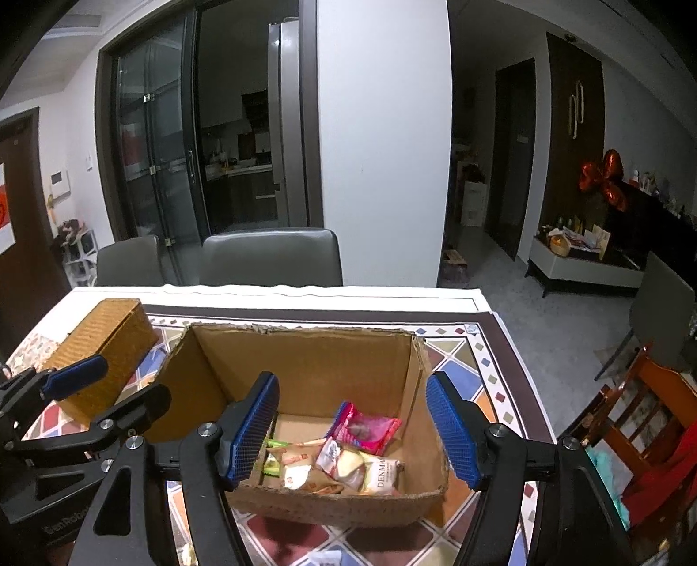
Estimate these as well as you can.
[request] Point (539, 312) and point (397, 315): which is further from the camera?
[reply] Point (539, 312).
[request] In the actual world, point (361, 351) is how far from point (195, 180)?
[reply] 5.0ft.
[request] Depth reading at point (496, 238)?
[reply] 9.3ft.
[request] Could you estimate how far point (510, 173) is from the camera?
[reply] 7.9ft.
[request] In this image, which is closer: point (361, 351) or point (195, 180)?
[reply] Point (361, 351).
[request] does the camera sit more than 2ft from point (324, 156)
[reply] Yes.
[request] distance point (510, 173) and point (397, 315)
[reply] 9.3ft.
